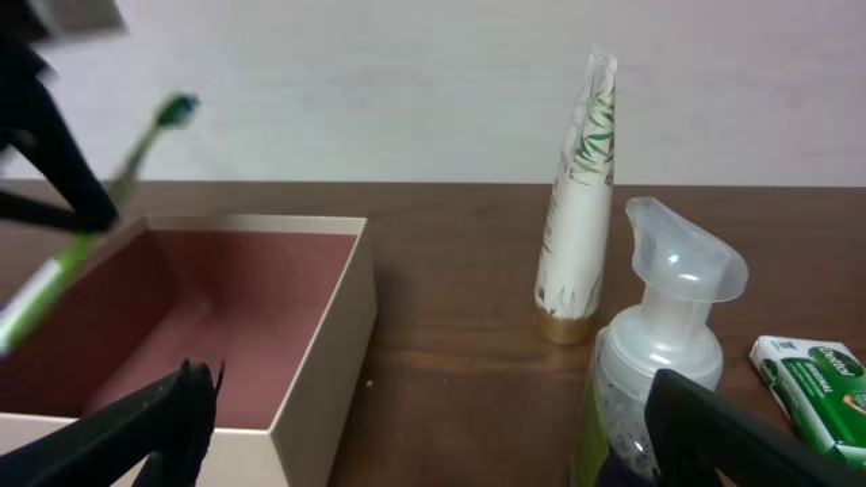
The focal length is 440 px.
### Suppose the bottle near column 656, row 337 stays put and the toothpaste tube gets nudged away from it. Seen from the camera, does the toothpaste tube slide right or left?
right

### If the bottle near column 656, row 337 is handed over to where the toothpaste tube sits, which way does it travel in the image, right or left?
right

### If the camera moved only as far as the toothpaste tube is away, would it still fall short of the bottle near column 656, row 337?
no

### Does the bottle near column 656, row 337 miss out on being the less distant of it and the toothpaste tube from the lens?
no

